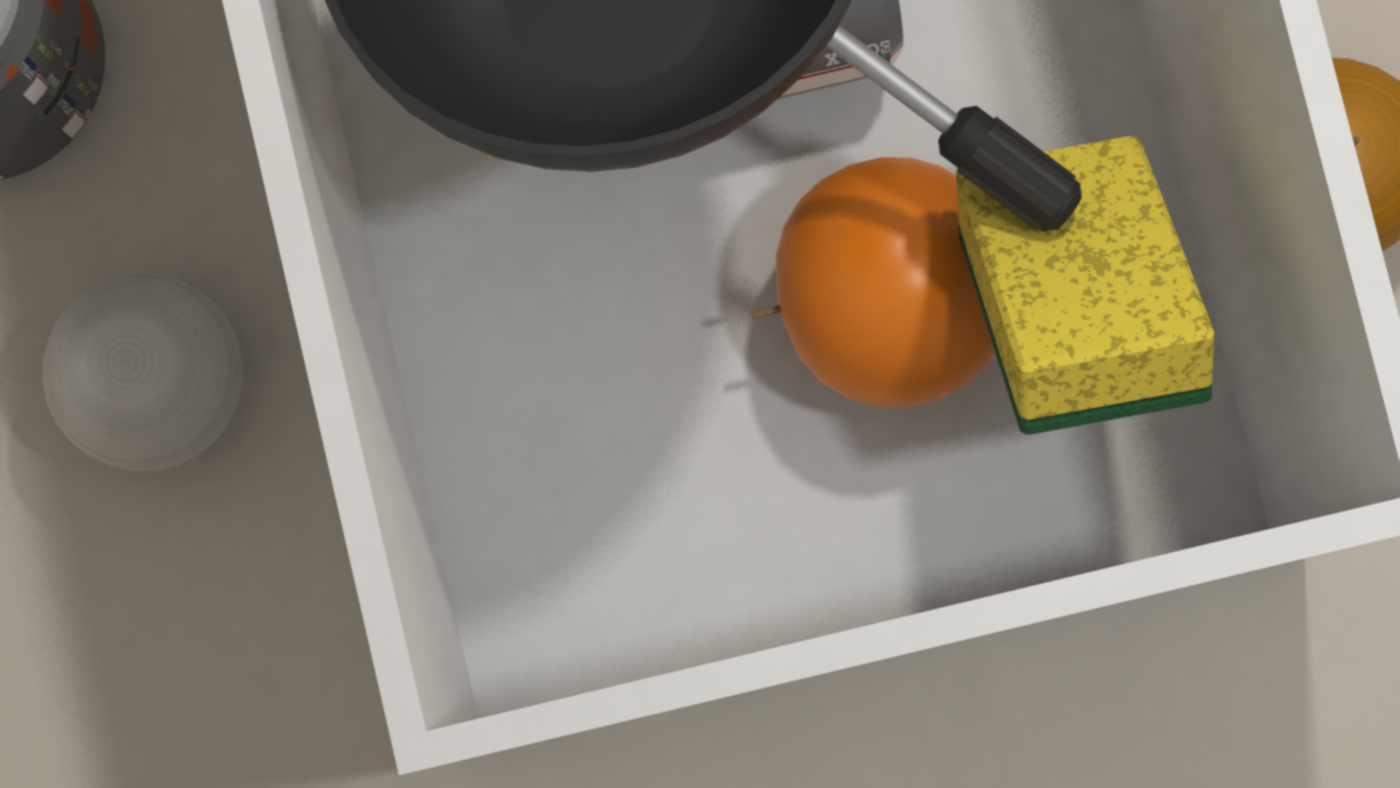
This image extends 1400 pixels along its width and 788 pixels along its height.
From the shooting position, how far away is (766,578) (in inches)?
43.53

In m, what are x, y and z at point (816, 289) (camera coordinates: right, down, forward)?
(0.038, -0.034, 1.042)

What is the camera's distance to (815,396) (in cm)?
111.2

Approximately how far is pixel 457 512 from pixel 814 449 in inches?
4.93

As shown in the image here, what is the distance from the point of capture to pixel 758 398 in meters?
1.112

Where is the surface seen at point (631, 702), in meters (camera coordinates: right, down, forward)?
(-0.019, 0.085, 0.886)

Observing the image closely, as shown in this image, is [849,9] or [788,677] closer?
[788,677]

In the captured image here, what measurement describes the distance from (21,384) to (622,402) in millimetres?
209

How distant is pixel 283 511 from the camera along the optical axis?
3.645ft

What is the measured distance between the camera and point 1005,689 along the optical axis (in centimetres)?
110.5

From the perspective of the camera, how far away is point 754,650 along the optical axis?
1103mm

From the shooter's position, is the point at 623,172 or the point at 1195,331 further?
the point at 623,172

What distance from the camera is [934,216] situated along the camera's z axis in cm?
103.8

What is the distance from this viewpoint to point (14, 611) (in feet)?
3.634

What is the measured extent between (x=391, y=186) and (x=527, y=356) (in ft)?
0.251

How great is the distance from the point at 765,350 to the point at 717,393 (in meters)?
0.022
